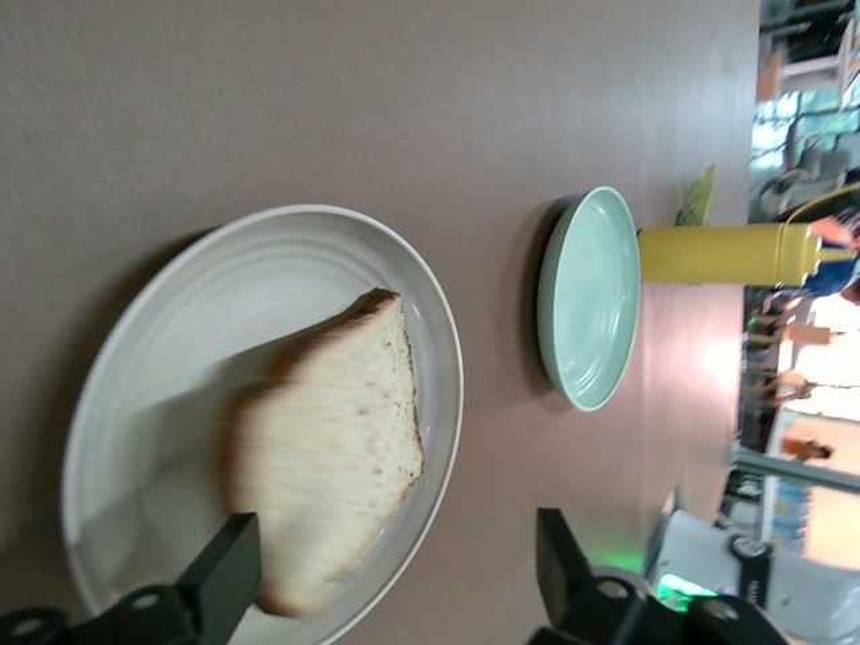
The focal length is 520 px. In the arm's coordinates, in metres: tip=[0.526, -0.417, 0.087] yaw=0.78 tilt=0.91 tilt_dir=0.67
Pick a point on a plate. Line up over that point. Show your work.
Plate: at (161, 348)
Spot straight below the gripper: (329, 493)
Gap right in the picture ≈ -0.028 m
Gap up in the picture ≈ 0.051 m
Picture right, in the arm's axes = (cos(yaw), sin(yaw)) = (cos(0.78), sin(0.78)) = (0.711, 0.703)
Picture up, in the arm's axes = (-sin(yaw), cos(yaw)) = (-0.703, 0.711)
Move = gap right × picture right + gap up × picture up = -0.028 × (0.711, 0.703) + 0.051 × (-0.703, 0.711) = (-0.056, 0.017) m
Goal = tip + move = (0.526, -0.417) + (-0.056, 0.017) = (0.470, -0.400) m
Length of the move = √((-0.056)² + 0.017²) = 0.059 m
Lined up before the move (within 0.02 m)? 0.059 ≥ 0.02, so no
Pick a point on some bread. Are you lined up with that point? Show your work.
Bread: at (328, 456)
Spot straight below the gripper: (329, 493)
Gap right in the picture ≈ 0.002 m
Gap up in the picture ≈ 0.013 m
Picture right, in the arm's axes = (cos(yaw), sin(yaw)) = (cos(0.78), sin(0.78)) = (0.711, 0.703)
Picture up, in the arm's axes = (-sin(yaw), cos(yaw)) = (-0.703, 0.711)
Move = gap right × picture right + gap up × picture up = 0.002 × (0.711, 0.703) + 0.013 × (-0.703, 0.711) = (-0.008, 0.011) m
Goal = tip + move = (0.526, -0.417) + (-0.008, 0.011) = (0.518, -0.406) m
Length of the move = √((-0.008)² + 0.011²) = 0.014 m
Lined up (within 0.02 m)? 0.014 < 0.02, so yes
